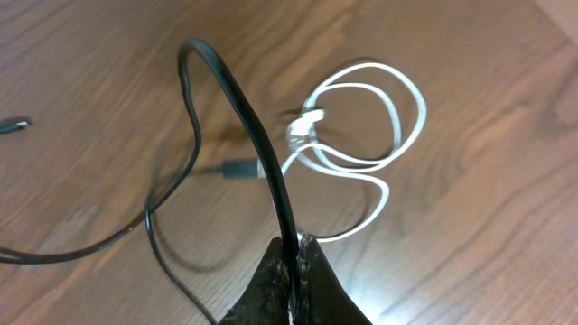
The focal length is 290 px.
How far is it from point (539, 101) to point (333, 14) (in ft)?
0.766

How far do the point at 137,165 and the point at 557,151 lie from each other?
1.385 feet

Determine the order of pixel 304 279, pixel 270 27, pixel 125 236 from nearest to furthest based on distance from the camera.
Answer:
pixel 304 279 < pixel 125 236 < pixel 270 27

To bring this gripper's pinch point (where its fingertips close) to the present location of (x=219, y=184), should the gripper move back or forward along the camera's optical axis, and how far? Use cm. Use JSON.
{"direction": "forward", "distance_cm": 18.2}

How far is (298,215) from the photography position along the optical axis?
28.0cm

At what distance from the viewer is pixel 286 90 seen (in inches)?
11.30

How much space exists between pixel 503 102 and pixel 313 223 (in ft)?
0.766

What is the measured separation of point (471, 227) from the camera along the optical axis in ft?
0.953

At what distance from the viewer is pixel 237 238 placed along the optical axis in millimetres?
275

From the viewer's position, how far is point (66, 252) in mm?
265

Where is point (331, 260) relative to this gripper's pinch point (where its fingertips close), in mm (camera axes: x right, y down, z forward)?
(44, 60, 185)

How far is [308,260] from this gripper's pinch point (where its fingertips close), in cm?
2.0

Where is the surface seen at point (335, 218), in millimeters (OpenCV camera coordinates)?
(47, 56, 282)

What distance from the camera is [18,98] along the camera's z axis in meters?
0.271

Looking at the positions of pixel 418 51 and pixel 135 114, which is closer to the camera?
pixel 135 114

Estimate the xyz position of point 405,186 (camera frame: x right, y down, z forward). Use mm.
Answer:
(117, 25, 289)

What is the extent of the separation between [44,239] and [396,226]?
0.328 m

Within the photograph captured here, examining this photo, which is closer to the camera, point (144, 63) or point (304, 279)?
point (304, 279)

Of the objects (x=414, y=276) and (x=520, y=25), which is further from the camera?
(x=520, y=25)

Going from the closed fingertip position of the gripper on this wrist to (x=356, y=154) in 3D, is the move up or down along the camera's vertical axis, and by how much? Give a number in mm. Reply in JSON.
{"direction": "up", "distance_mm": 41}

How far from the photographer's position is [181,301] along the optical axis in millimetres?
269

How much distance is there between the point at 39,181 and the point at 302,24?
290 mm

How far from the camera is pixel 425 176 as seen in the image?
0.291 metres

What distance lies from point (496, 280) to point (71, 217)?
41.2cm

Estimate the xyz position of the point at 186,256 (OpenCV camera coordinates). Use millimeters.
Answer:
(-93, 89, 271)

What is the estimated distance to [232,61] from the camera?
0.936 ft

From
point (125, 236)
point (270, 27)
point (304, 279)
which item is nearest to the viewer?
point (304, 279)
